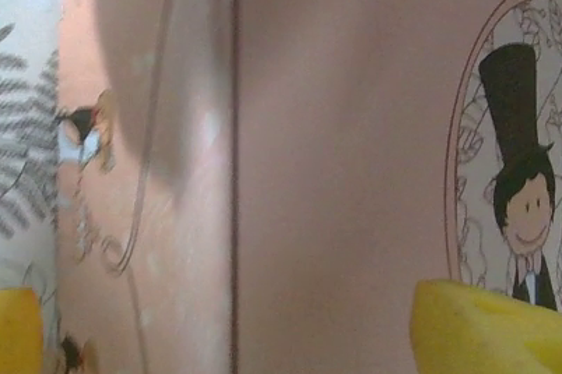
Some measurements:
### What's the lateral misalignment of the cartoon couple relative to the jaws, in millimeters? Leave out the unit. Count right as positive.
80

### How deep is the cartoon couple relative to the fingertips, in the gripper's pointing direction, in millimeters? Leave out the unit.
51

